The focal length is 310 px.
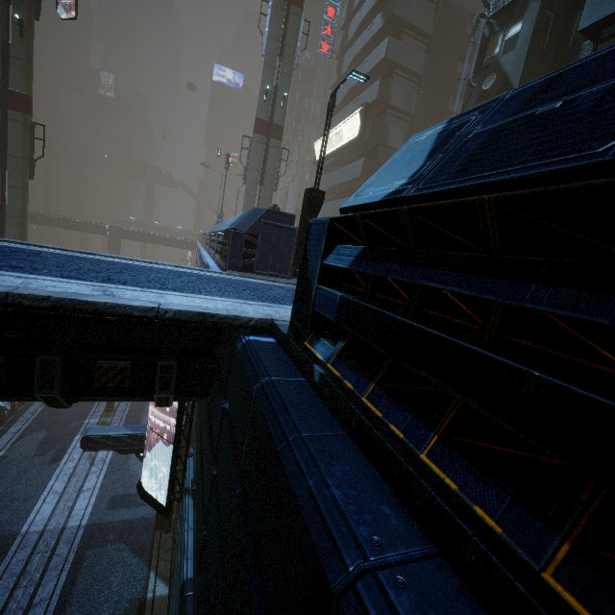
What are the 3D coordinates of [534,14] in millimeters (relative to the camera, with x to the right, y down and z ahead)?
(9175, -11813, 12414)

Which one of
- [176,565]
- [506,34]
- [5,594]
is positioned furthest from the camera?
[506,34]

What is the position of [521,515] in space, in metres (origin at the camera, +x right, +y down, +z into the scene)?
(0.66, 0.65, 0.96)

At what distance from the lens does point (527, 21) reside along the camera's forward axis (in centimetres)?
1269

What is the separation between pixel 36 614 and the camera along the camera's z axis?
10031 millimetres

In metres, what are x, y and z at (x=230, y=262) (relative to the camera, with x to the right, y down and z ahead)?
(-2.29, -1.32, 9.11)

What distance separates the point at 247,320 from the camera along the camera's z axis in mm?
3604

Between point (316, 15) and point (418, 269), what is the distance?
212 feet

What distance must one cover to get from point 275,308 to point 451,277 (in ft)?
10.9

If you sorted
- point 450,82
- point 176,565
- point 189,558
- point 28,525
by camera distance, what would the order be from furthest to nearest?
point 450,82, point 28,525, point 176,565, point 189,558

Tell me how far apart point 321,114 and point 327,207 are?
28.0 m

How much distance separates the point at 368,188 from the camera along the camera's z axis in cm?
238

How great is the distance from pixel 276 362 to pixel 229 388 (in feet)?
3.32

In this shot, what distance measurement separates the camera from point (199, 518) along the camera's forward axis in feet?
15.5

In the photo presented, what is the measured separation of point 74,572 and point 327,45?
148 feet

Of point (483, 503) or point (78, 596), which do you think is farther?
point (78, 596)

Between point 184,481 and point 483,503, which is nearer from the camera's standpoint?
point 483,503

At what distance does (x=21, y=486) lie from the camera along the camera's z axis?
1444 centimetres

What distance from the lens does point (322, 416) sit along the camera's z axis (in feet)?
6.57

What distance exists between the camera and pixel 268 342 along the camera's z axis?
11.1 feet

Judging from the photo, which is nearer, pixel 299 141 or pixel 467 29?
pixel 467 29

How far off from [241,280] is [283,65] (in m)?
23.0

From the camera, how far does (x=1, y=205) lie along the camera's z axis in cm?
1886
